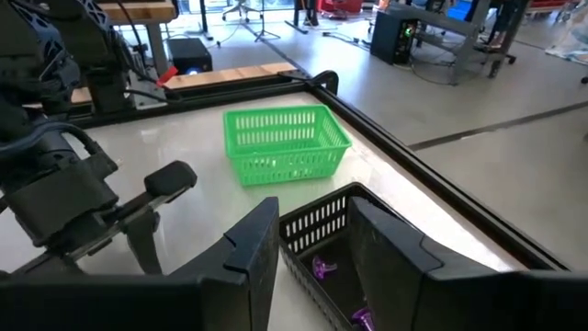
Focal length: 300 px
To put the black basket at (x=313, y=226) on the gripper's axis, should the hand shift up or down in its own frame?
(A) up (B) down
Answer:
(B)
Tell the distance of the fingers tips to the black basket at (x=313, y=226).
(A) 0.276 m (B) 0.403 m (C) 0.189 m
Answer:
(C)
